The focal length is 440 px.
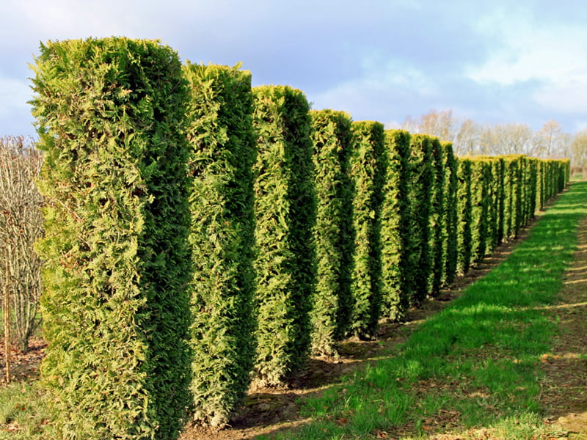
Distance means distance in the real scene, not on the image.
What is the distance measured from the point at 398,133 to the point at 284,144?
164 inches

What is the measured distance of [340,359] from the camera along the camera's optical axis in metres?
7.11

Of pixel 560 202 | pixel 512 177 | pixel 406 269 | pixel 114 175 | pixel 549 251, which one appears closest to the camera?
pixel 114 175

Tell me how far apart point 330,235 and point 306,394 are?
249cm

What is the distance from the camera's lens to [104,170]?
11.6 feet

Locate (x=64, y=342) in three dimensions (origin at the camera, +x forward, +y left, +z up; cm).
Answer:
(365, 188, -100)

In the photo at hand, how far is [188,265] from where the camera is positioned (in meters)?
3.98

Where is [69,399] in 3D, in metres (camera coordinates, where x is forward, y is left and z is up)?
(3.64, 1.83, -1.47)

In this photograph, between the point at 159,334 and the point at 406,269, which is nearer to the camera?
the point at 159,334

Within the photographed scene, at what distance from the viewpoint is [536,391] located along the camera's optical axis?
5586 mm

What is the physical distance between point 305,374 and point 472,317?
392 cm

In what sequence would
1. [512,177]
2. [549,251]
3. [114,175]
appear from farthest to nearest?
1. [512,177]
2. [549,251]
3. [114,175]

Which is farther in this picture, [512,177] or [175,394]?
[512,177]

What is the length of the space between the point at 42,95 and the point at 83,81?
1.23 ft

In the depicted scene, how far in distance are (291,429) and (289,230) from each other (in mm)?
2407

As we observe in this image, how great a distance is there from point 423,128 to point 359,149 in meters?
66.5

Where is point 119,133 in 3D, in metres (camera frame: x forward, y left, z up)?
(3.54, 1.39, 0.69)

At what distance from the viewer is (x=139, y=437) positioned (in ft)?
11.9

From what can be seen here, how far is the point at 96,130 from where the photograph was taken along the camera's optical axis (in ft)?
11.8

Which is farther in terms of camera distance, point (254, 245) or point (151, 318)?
point (254, 245)

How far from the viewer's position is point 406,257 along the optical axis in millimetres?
9453

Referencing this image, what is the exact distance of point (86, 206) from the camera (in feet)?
11.6

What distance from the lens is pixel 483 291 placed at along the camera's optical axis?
10680 mm
